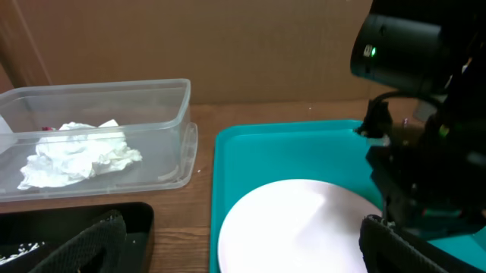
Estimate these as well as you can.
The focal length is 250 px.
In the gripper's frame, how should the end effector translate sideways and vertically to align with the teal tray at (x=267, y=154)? right by 40 millimeters, then down by 137 millimeters
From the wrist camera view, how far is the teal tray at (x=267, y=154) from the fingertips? approximately 324 millimeters
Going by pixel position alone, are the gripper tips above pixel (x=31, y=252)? yes
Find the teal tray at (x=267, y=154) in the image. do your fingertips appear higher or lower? lower
